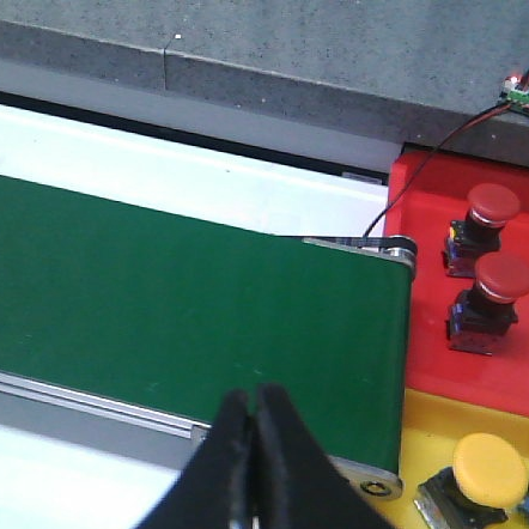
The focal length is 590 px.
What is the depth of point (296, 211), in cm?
52.6
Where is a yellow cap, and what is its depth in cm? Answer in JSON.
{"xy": [490, 472], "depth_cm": 29.7}
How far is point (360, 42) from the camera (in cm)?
53.9
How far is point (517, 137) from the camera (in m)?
0.48
